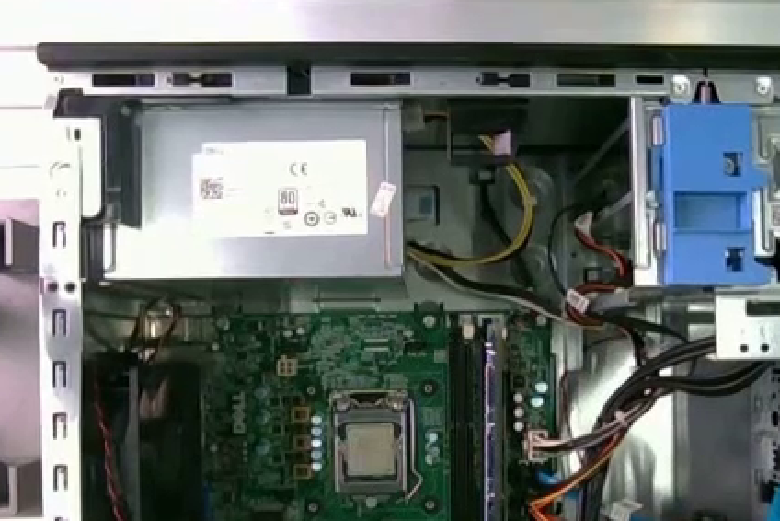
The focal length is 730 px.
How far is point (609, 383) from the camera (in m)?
0.50
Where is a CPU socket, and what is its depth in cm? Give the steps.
Position in the image: (370, 420)
Opposite edges: (371, 390), (375, 495)
Size in the image = √((375 − 371)² + (495 − 390)²) = 105 px
Real size ≈ 6.7 cm
Distance = focal length × real size ÷ size in the image = 730 × 6.7 ÷ 105 = 46.6 cm
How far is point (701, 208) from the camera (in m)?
0.33
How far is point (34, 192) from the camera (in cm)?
47.4
